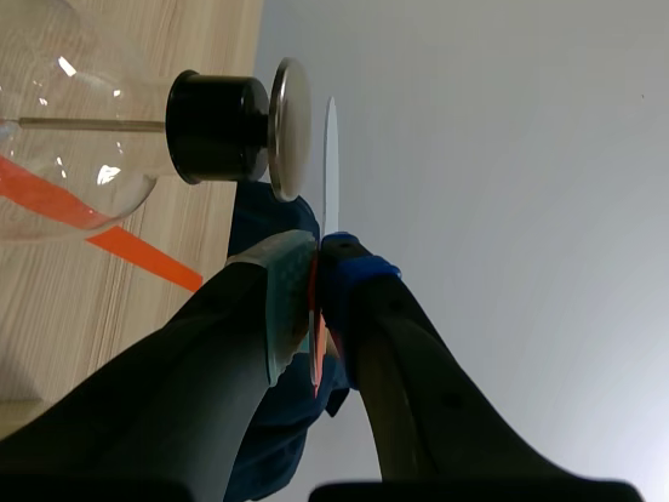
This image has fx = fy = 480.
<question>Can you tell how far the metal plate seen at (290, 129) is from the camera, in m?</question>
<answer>Estimated at 0.15 m.</answer>
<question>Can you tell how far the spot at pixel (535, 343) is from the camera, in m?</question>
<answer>Estimated at 1.06 m.</answer>
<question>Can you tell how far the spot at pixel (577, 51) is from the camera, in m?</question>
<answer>Estimated at 0.76 m.</answer>
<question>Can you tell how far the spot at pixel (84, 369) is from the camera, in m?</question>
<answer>Estimated at 0.30 m.</answer>
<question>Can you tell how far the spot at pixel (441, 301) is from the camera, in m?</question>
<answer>Estimated at 1.03 m.</answer>
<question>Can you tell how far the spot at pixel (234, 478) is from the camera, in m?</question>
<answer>Estimated at 0.60 m.</answer>
